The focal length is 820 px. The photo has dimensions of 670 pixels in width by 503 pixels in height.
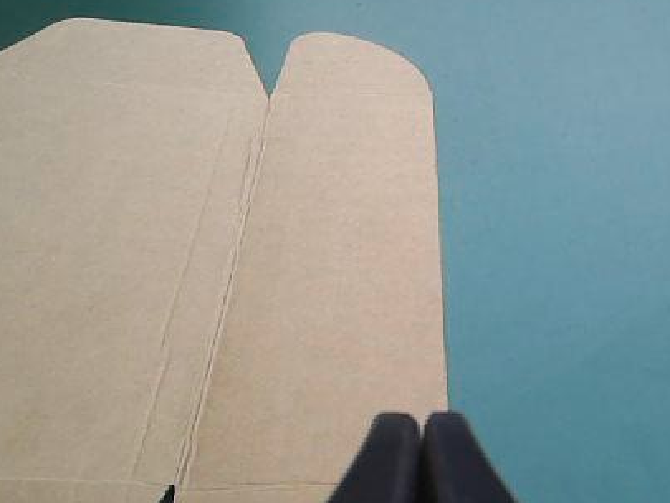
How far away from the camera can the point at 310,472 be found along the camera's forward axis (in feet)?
1.013

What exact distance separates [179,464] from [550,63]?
0.356m

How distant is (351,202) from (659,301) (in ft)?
0.536

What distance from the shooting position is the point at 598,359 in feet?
1.107

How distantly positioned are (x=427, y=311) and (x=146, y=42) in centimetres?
32.7

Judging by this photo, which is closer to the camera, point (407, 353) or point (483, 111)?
point (407, 353)

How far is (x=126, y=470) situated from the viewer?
31.7 cm

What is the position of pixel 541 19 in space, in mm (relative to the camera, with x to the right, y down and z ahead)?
(148, -167, 578)

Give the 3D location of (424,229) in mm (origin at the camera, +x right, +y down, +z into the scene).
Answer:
(45, -11, 411)

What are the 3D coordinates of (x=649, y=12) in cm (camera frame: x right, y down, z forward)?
(22.6, -17.3, 57.5)

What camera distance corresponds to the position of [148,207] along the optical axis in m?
0.443

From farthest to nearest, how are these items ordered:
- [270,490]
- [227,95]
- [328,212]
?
1. [227,95]
2. [328,212]
3. [270,490]

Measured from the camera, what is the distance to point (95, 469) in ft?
1.046

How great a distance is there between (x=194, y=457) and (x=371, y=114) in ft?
0.827

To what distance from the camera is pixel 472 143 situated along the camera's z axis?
0.466 metres

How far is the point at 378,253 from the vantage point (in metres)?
0.400

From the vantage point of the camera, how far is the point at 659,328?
348 mm

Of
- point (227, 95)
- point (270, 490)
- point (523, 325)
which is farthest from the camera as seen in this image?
point (227, 95)

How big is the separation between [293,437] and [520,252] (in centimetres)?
14.6

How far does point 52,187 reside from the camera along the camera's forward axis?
1.527 ft

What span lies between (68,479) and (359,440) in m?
0.108

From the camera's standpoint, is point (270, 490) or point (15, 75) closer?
point (270, 490)

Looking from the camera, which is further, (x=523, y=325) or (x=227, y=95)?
(x=227, y=95)
